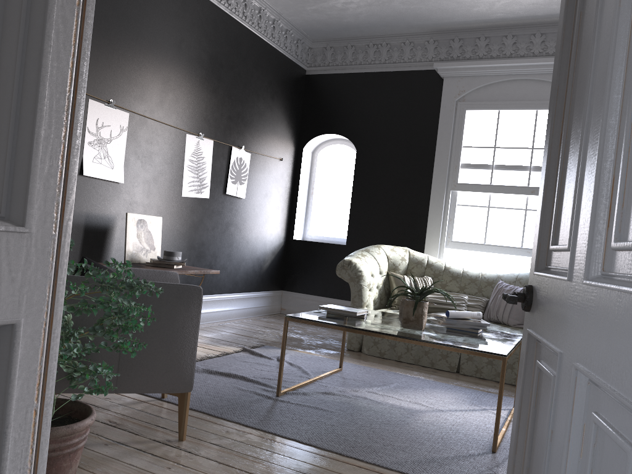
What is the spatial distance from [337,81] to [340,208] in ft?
5.83

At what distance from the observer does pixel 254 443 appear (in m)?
2.86

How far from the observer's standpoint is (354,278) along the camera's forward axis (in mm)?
5661

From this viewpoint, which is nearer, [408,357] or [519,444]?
[519,444]

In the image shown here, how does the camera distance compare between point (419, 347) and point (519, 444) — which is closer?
point (519, 444)

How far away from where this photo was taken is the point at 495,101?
6.63m

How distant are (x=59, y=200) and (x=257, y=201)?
6104 mm

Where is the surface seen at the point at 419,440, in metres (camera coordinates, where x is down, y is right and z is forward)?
(1.12, 0.60, 3.16)

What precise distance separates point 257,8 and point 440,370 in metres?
4.67

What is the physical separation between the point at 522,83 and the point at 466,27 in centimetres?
100

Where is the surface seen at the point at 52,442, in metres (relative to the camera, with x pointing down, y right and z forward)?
(0.68, -0.92, 1.91)

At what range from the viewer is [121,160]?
4.99 metres

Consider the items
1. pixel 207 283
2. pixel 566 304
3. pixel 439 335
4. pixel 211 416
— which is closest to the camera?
pixel 566 304

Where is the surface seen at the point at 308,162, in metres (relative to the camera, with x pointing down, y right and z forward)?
(-1.26, -0.11, 8.05)

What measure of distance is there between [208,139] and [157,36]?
1216 mm

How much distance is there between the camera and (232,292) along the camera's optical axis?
6821mm

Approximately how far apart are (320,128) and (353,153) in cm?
59

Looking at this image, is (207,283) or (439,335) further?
(207,283)

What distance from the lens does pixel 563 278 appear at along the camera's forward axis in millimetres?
1234

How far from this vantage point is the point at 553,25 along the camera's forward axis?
636cm

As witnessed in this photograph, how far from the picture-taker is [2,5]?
3.07 feet

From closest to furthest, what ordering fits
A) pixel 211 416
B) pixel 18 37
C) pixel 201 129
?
pixel 18 37 → pixel 211 416 → pixel 201 129

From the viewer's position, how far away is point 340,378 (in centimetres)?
444
